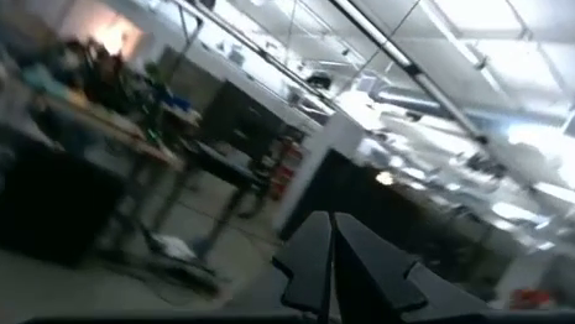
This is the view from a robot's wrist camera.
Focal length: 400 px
- true distance the spot at (278, 293) to the spot at (251, 166): 2.84 meters.
- true distance the spot at (456, 251) to the spot at (141, 292): 3.37 meters.
- true distance the spot at (307, 199) to the spot at (34, 74): 2.90 meters.
- closest between the spot at (141, 292) and the spot at (307, 199): The spot at (141, 292).
